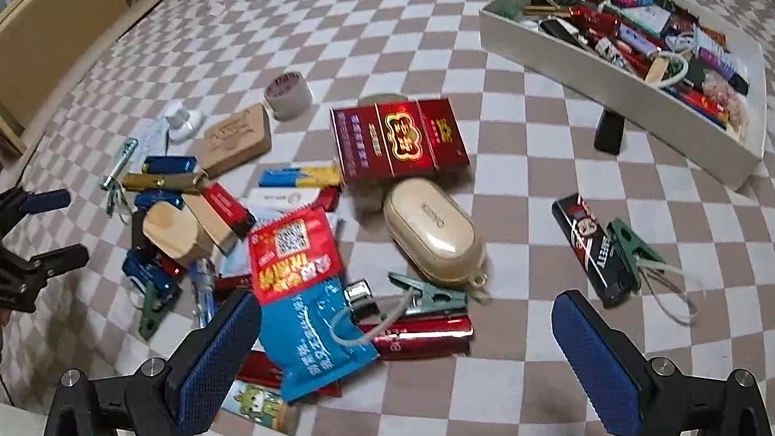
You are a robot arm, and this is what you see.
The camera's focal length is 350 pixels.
Cropping slivers off the image's lower edge, which object is lost sooner, the blue packet at (x=294, y=335) or the green clip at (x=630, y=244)? the blue packet
If you cropped inward from the right edge of this photo, which would be cut off first, the green clip or the red packet at (x=291, y=252)? the green clip
To widen the gap between the green clip and the red packet at (x=291, y=252) by moving only the green clip, should it be shoved left or right in the image? right
